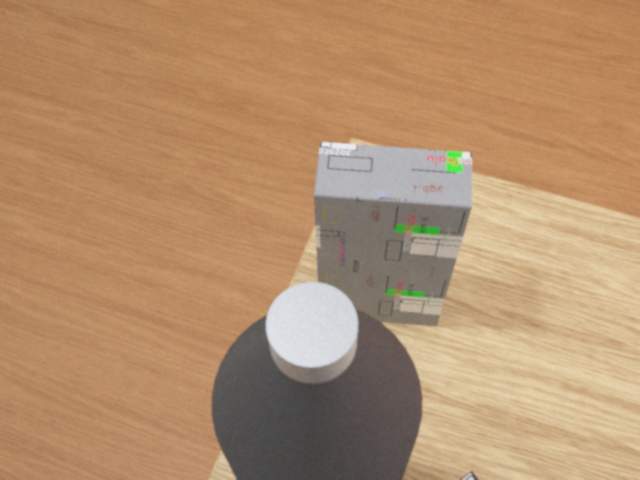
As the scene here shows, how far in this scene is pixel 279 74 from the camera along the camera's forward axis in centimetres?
188.1

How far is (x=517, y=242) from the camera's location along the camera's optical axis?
623mm

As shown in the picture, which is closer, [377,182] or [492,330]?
[377,182]

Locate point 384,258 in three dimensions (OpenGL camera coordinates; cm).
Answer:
(4.2, -1.2, -50.1)

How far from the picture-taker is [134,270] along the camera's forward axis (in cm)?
162.3

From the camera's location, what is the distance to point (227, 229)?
65.68 inches

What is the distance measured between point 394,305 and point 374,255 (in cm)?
7.6

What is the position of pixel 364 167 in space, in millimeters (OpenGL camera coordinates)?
(26, 42, -451)

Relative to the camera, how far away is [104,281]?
5.287 ft

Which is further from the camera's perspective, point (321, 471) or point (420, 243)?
point (420, 243)

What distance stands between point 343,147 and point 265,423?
0.710 ft

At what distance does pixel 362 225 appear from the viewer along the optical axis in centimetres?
46.7

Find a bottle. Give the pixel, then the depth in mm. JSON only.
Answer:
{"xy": [317, 393], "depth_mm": 266}

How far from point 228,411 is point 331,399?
0.054 meters

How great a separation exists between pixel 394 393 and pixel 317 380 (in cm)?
5.1

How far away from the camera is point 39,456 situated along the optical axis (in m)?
1.435

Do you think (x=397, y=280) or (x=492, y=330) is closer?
(x=397, y=280)

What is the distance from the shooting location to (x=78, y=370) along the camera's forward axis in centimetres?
151.6
